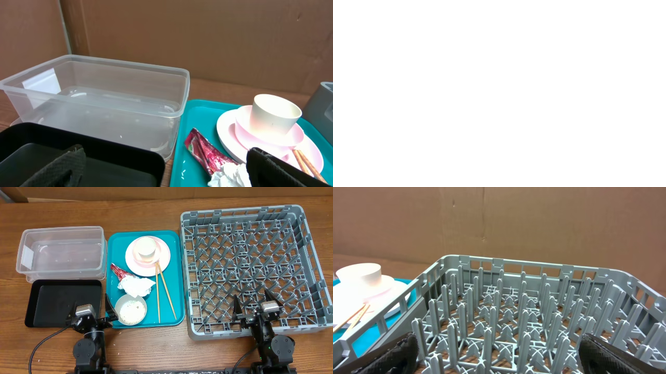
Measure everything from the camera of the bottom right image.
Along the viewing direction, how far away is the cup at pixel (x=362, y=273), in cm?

Roughly 35.6 cm

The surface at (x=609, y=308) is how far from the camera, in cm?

Roughly 31.6 cm

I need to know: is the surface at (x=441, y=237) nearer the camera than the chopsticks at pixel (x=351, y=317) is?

No

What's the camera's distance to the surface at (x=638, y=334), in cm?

Roughly 33.9 cm

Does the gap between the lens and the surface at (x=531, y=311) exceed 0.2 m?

Yes

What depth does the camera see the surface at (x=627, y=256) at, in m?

Roughly 0.539 m

